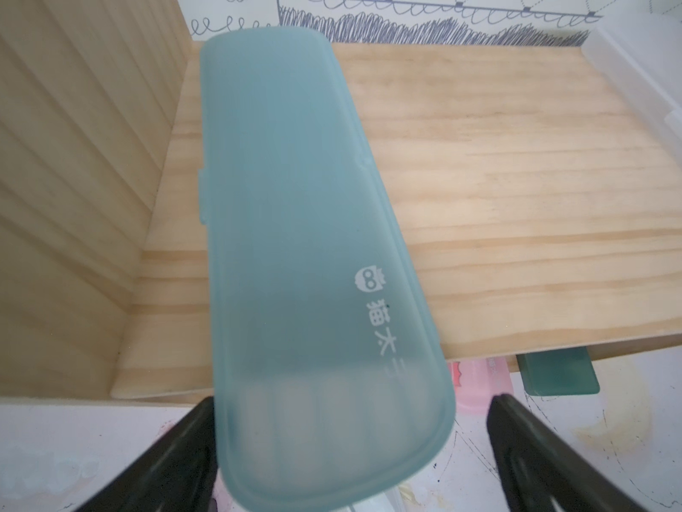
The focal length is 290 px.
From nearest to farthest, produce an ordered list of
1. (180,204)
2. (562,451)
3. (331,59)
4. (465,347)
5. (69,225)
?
(562,451) < (69,225) < (465,347) < (180,204) < (331,59)

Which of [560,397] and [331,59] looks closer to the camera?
[331,59]

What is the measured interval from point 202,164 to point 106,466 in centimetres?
36.6

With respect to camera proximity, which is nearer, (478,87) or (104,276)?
(104,276)

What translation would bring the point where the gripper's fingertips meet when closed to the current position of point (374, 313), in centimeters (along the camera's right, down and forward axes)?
(0.6, -3.0, 0.2)

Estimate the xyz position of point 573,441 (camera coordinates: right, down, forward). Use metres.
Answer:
(0.291, 0.216, 0.345)

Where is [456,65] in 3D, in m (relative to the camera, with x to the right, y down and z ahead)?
(0.080, -0.123, 0.190)

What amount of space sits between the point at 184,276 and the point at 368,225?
0.08 meters

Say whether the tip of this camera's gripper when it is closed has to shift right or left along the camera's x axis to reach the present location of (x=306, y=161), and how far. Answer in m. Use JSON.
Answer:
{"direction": "left", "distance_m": 0.021}

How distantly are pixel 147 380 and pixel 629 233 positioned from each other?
223mm

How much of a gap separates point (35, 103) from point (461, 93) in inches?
7.73

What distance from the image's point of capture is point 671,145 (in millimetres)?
159

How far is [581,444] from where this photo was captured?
1.128 ft

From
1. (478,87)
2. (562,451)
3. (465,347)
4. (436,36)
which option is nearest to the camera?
(562,451)

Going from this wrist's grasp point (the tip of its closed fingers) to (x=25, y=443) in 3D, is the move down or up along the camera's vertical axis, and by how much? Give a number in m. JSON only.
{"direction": "down", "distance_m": 0.144}

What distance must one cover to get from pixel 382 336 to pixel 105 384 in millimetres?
94

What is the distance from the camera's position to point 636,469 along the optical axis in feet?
1.09

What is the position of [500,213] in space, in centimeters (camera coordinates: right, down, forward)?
(8.1, -2.0, 14.0)

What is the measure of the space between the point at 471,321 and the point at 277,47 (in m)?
0.17

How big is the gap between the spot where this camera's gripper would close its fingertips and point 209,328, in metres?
0.06

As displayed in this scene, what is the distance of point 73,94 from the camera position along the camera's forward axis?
0.310 ft

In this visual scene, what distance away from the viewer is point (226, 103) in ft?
0.46

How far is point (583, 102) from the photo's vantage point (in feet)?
0.59

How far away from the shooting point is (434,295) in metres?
0.12

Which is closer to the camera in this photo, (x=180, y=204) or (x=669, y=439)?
(x=180, y=204)

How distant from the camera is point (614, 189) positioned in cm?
14.9

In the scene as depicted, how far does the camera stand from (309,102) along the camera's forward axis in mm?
143
